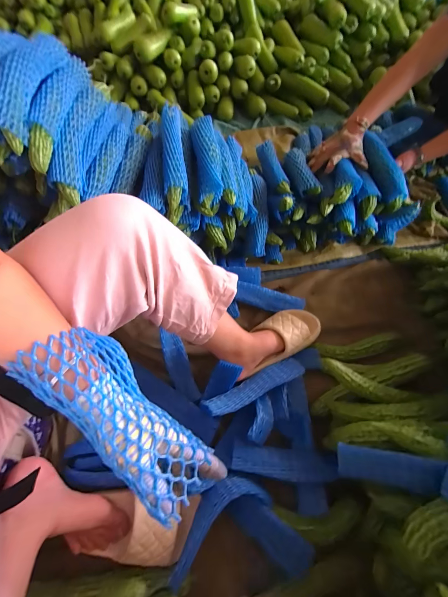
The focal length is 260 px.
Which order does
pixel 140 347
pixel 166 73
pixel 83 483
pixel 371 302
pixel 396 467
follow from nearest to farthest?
1. pixel 396 467
2. pixel 83 483
3. pixel 140 347
4. pixel 371 302
5. pixel 166 73

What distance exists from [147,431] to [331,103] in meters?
1.413

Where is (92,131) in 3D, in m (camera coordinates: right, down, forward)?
(-0.265, -0.338, 0.469)

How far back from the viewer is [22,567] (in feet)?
1.191

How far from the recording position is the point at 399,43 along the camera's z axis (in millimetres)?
1044

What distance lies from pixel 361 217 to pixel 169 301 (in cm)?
56.4

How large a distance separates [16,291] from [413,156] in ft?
3.129

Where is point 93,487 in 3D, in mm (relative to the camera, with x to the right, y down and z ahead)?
(-242, 343, 493)

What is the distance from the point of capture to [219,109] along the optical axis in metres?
1.033

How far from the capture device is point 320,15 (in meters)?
0.999

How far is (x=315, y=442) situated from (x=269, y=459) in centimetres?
10.3

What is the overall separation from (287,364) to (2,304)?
541mm

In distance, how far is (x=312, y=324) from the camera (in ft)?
2.090

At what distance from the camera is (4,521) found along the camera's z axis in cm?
36.1

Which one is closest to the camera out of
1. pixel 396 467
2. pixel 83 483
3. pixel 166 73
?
pixel 396 467

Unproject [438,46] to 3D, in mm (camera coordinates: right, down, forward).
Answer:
(497, -592, 591)

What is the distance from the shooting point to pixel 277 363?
0.614 meters

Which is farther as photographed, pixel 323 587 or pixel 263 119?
pixel 263 119

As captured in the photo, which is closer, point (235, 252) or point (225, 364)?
point (225, 364)

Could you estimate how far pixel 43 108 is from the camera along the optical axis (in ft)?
1.204

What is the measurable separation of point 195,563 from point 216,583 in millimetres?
41

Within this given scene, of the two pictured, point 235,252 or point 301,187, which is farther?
point 235,252

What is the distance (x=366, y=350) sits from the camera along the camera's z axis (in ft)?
2.119
